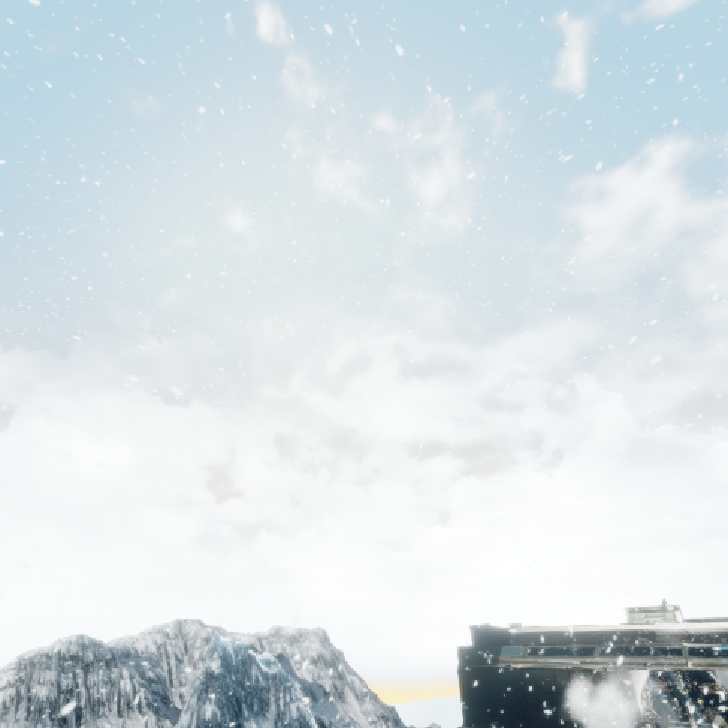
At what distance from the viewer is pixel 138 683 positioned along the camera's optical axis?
1911 cm

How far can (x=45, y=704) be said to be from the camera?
52.5 ft

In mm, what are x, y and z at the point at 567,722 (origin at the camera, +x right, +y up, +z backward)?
(9249, -16847, -22291)

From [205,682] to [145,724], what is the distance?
2.53 meters

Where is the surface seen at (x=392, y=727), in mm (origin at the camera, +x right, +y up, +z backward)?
(1254, -18212, -23195)

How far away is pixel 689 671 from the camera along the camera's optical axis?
26856 millimetres

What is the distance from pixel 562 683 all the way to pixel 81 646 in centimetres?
2190

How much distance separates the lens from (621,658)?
22.6 metres

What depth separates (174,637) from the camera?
910 inches

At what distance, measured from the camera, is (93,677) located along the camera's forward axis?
1815 cm

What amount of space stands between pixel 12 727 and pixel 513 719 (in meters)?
21.7

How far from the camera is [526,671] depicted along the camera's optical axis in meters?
24.1

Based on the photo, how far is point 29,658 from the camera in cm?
1703

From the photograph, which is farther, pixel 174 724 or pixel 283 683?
pixel 283 683

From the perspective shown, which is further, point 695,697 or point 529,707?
point 695,697

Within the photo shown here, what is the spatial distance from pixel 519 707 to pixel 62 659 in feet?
69.3

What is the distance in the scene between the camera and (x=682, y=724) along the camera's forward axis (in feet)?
83.9

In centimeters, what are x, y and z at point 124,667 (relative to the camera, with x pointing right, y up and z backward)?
(-1053, -1343, -1970)

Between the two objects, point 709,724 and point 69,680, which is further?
point 709,724

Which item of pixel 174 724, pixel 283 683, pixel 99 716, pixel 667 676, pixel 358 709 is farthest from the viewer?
pixel 667 676

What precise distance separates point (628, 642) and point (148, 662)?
22991 mm

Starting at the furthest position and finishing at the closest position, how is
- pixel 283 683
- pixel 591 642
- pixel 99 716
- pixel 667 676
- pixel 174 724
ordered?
pixel 667 676 → pixel 591 642 → pixel 283 683 → pixel 174 724 → pixel 99 716

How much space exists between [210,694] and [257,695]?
2316mm
